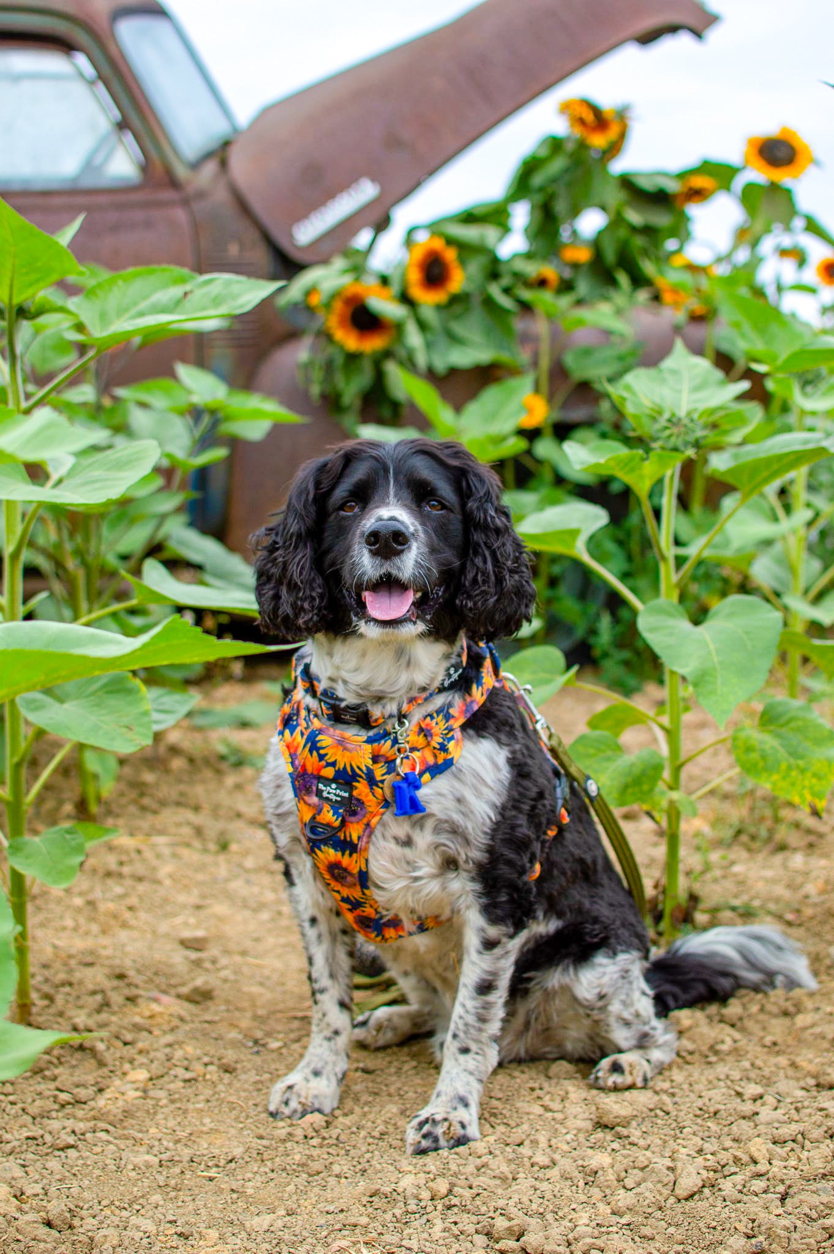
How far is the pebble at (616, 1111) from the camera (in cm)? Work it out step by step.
Edges: (594, 1113), (637, 1113)
True size ≈ 9.1 cm
Size in pixels = 637 - 594 = 43 px
Focal length ≈ 1120 px
Distance from the camera = focal length · true size / size in pixels = 1120 · 9.1 / 43 = 237.0 cm
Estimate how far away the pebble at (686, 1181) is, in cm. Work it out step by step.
Edges: (686, 1163), (686, 1199)
True size ≈ 6.6 cm
Size in pixels = 1199 - 1163 = 36 px
Distance from the camera = focal length · true size / size in pixels = 1120 · 6.6 / 36 = 205.3 cm
